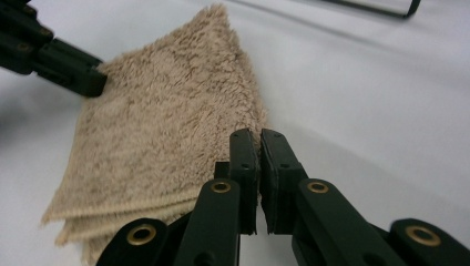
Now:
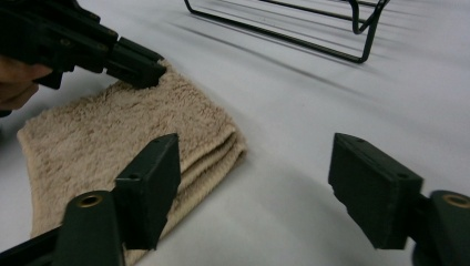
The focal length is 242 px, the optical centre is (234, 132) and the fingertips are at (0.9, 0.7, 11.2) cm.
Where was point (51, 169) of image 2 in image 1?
[89, 128]
